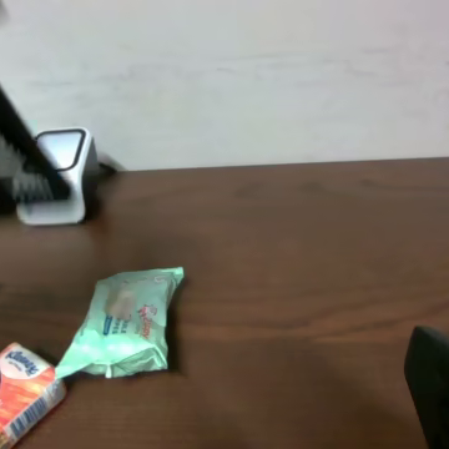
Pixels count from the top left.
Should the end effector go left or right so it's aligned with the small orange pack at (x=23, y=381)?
Left
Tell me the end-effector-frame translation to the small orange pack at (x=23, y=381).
Left by 0.115 m, down by 0.138 m and forward by 0.130 m
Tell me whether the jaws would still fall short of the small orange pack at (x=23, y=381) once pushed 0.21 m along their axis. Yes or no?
No
